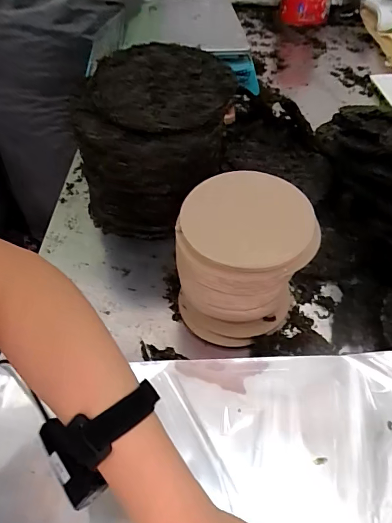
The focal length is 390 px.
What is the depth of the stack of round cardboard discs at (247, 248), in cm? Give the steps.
Opposite edges: (245, 170), (245, 346)
Physical span ≈ 21.3 cm
Apparent span = 346 - 170 = 176 px
Depth = focal length * physical span / apparent span = 390 * 21.3 / 176 = 47.2 cm
